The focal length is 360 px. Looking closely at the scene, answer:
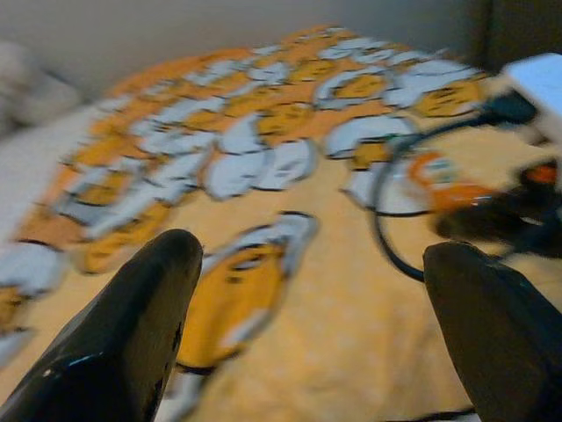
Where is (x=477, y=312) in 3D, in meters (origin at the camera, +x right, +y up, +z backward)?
(0.041, -0.022, -0.076)

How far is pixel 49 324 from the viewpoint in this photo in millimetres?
375

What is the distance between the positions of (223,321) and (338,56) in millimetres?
759

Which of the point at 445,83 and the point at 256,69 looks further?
the point at 256,69

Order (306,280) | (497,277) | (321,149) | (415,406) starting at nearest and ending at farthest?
1. (497,277)
2. (415,406)
3. (306,280)
4. (321,149)

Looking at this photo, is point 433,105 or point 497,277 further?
point 433,105

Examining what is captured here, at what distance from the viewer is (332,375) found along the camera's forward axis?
11.02 inches

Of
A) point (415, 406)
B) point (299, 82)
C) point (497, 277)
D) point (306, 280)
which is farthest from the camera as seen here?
point (299, 82)

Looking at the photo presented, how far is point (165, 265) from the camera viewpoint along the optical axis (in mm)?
79

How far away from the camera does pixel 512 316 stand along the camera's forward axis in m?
0.065

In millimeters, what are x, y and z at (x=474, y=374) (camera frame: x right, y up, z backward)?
(42, -36, -78)

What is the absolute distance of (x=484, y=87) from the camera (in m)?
0.557

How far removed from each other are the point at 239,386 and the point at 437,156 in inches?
11.77

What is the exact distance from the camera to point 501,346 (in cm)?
6.8

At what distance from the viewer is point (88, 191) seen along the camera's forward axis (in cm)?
62.3

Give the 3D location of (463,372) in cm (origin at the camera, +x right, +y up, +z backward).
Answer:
(4.2, -3.8, -8.3)

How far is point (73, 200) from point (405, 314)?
56.8 centimetres

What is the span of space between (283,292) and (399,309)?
0.347 ft

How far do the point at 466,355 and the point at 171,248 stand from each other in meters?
0.073

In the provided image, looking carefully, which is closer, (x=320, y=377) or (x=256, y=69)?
(x=320, y=377)

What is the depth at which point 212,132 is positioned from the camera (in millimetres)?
704

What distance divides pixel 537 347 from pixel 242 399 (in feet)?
0.877

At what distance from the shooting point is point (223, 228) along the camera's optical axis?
43.5cm
